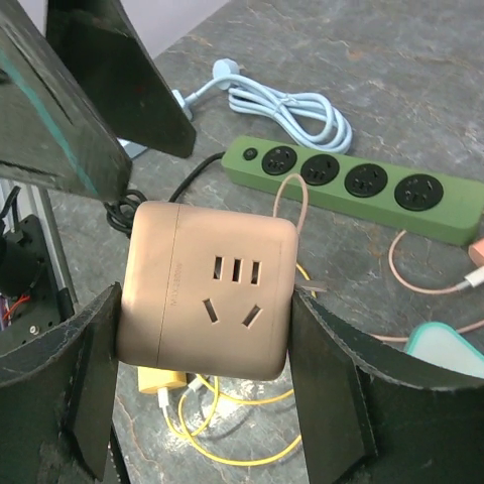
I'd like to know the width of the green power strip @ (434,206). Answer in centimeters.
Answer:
5.2 centimeters
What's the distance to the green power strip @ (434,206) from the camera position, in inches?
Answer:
12.5 inches
